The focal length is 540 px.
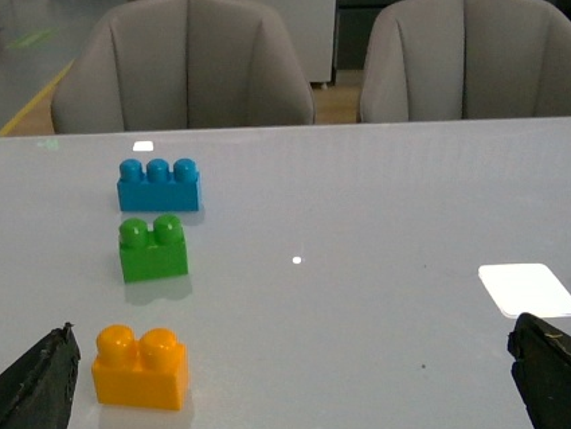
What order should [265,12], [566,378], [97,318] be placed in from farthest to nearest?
1. [265,12]
2. [97,318]
3. [566,378]

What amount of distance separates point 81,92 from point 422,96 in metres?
0.65

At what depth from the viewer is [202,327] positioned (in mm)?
471

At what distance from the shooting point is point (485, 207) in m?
0.67

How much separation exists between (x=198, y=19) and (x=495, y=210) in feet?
2.16

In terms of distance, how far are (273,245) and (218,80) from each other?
0.54 m

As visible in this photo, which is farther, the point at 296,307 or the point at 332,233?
the point at 332,233

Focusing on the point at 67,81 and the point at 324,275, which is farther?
the point at 67,81

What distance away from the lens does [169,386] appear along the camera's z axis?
380 millimetres

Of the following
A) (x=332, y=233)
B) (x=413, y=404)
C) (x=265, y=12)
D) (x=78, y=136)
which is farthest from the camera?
(x=265, y=12)

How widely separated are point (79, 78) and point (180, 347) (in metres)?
0.72

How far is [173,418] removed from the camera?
387mm

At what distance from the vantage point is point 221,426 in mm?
384

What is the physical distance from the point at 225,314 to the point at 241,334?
0.100 feet

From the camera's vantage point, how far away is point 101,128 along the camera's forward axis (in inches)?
38.88

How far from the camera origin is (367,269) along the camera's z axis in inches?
21.77

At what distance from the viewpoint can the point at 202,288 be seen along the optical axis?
518 millimetres

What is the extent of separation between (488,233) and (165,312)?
0.37 m

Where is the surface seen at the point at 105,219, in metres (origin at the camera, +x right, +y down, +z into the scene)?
(-0.215, 0.006, 0.622)

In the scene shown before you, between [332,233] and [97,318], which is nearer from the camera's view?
[97,318]

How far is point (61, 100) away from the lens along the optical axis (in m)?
0.94

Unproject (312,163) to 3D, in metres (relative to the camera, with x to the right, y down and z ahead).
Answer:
(0.037, -0.073, 0.778)

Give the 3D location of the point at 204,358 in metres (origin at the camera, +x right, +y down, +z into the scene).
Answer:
(-0.067, 0.118, 0.439)
